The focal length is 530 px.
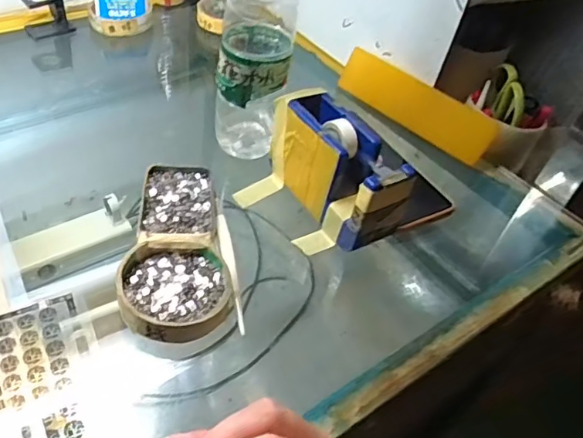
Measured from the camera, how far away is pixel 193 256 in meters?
0.41

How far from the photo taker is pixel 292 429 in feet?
0.78

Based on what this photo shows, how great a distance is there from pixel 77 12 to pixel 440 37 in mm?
475

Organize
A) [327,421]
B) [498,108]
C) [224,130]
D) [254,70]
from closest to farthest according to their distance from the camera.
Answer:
[327,421]
[254,70]
[224,130]
[498,108]

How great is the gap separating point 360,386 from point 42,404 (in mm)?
211

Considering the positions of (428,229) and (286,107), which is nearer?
(286,107)

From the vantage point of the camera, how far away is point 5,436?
0.30 metres

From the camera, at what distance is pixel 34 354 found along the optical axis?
1.101 ft

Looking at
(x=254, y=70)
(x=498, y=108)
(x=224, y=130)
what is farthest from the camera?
(x=498, y=108)

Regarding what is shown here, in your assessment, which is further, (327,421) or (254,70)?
(254,70)

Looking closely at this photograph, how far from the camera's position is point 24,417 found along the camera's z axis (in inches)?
12.04

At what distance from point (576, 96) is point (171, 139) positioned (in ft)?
1.77

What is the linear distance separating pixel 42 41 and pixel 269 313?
0.45 m

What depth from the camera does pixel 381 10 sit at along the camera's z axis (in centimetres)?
61.3

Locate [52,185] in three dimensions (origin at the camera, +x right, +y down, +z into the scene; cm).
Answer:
(-32.9, -4.6, 69.2)

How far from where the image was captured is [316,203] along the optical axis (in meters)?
0.46

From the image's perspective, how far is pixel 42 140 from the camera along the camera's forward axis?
2.448 feet

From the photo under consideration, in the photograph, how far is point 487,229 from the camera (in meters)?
0.66

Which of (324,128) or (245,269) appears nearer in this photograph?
(324,128)

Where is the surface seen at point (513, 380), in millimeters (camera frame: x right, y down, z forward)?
(542, 397, 1400)

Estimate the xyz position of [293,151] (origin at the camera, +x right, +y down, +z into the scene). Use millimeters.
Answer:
(1, -60, 468)

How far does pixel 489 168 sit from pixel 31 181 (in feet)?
1.88

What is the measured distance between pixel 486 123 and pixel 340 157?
0.23 m
